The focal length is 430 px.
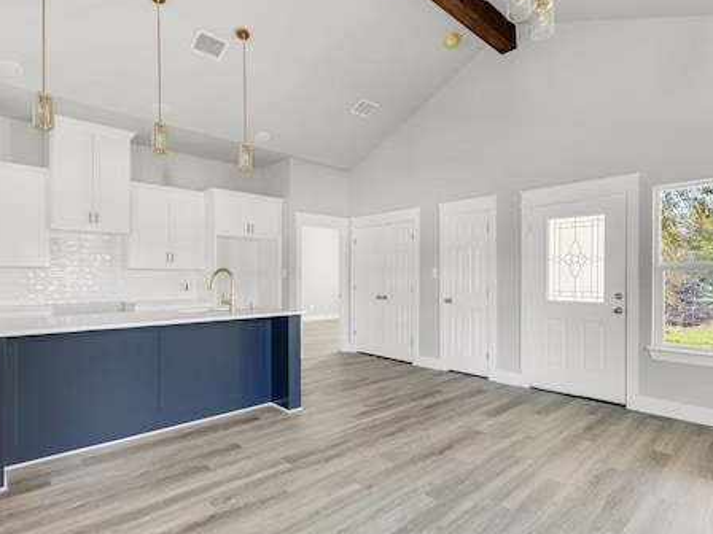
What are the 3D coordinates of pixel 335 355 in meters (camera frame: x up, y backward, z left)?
(-1.32, -6.49, 0.27)

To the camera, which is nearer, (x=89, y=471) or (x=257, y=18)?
(x=89, y=471)

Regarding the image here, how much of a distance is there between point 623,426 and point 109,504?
354cm

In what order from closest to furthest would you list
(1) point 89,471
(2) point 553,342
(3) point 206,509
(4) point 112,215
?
1. (3) point 206,509
2. (1) point 89,471
3. (2) point 553,342
4. (4) point 112,215

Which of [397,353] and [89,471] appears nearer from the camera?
[89,471]

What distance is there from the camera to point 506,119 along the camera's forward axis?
4678 mm

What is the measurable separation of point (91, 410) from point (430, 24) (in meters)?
4.52

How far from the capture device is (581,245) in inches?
159

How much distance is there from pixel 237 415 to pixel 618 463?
117 inches

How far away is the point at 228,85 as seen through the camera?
4.72 meters

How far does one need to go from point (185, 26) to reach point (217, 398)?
10.3ft

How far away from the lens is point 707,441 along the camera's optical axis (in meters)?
2.90

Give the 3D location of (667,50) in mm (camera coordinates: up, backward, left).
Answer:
(1847, -3441, -2656)

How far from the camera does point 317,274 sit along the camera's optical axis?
1079 cm

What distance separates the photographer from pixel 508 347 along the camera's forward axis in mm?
4654

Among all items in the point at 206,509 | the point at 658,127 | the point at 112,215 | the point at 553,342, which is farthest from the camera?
the point at 112,215

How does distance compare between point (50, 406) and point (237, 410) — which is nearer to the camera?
point (50, 406)

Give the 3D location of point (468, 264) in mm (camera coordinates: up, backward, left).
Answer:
(24, -5094, -1376)

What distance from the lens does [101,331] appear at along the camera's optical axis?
3.22 m

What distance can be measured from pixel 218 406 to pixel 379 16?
385cm

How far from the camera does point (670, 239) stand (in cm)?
347

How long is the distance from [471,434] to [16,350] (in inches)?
119

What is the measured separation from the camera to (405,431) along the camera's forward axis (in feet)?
10.9
